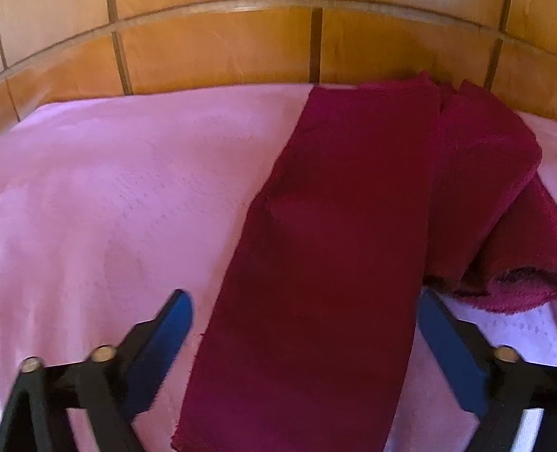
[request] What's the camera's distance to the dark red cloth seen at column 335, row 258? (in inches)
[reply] 6.1 inches
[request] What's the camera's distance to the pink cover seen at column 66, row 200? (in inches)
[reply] 8.4 inches
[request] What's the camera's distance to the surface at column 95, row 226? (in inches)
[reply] 7.4 inches
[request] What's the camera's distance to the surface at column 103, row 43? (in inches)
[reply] 15.4 inches
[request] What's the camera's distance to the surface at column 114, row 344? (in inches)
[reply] 5.1 inches
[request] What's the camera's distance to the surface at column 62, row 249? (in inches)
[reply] 6.8 inches
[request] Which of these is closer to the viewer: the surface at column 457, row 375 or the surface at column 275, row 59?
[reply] The surface at column 457, row 375
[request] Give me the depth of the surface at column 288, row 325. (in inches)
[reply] 5.3 inches
